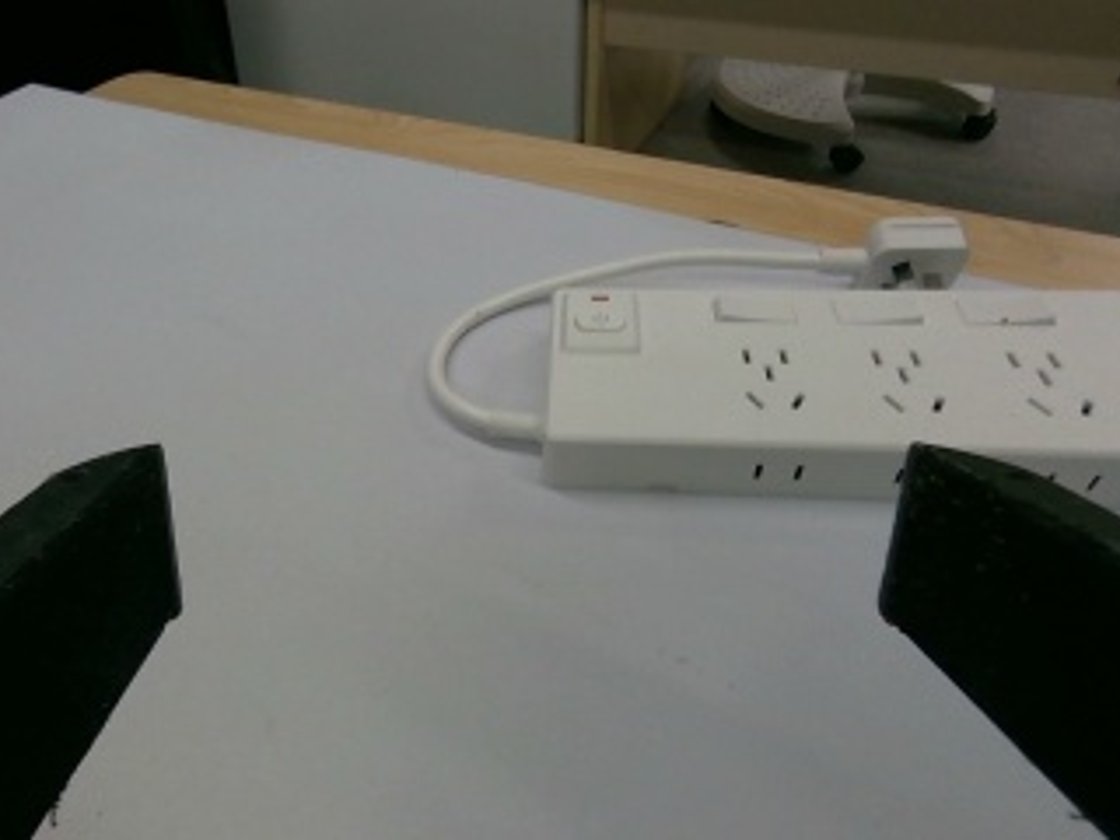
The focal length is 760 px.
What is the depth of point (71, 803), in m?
0.202
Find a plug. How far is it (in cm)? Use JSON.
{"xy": [915, 246], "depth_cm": 30.0}
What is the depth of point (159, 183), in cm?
46.8
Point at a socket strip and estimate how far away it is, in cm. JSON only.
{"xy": [729, 393], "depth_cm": 25.9}
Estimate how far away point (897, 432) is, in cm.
24.1
